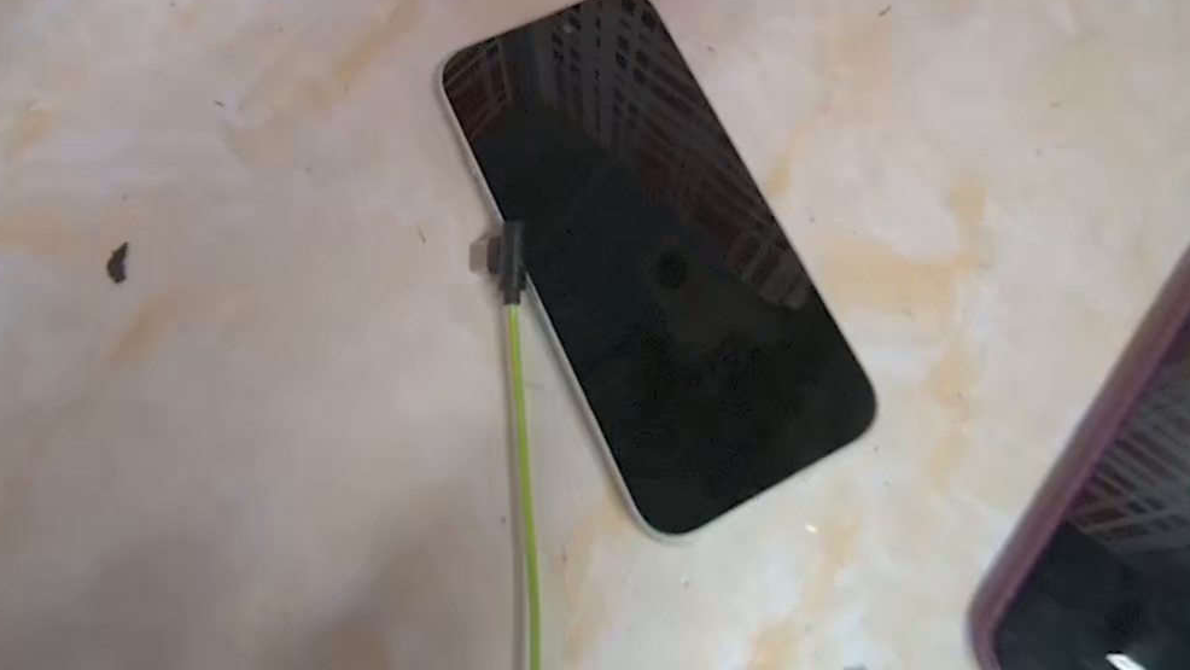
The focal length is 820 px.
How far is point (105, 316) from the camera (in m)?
0.218
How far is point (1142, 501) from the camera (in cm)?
20.5
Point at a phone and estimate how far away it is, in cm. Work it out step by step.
Pixel: (711, 356)
Edges: (538, 19), (771, 486)
Size in pixels = sqrt((771 - 538)^2 + (486 - 19)^2) = 522 px
Physical size ≈ 14.4 cm
Depth = focal length * physical size / size in pixels = 820 * 14.4 / 522 = 22.6 cm
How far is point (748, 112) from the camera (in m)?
0.251
